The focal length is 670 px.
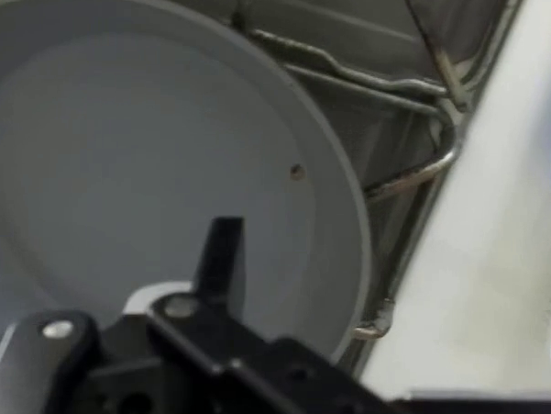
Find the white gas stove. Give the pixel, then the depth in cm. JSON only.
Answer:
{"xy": [503, 207], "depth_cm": 32.7}

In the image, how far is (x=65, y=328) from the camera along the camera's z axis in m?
0.108

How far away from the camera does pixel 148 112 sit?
0.958 ft

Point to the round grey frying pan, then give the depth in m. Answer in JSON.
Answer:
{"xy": [119, 172], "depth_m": 0.310}

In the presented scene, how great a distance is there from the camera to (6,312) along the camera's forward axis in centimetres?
33.1

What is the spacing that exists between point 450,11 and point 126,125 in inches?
6.15

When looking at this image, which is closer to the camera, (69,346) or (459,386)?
(69,346)

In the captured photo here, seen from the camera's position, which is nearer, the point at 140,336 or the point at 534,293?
the point at 140,336

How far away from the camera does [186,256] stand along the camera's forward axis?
32.5cm

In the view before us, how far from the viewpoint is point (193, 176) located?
304 millimetres

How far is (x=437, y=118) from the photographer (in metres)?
0.310

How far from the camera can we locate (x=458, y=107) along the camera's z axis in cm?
27.7

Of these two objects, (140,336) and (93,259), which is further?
(93,259)

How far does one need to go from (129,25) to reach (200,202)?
9.0 centimetres

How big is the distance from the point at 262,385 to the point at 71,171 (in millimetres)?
244

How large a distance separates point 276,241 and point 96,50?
0.373 feet

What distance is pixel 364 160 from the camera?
337 mm

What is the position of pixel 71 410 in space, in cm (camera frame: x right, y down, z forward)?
(-2.8, 2.8, 9.5)

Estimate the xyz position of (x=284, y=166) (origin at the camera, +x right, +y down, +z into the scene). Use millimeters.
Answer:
(4, -18, 290)
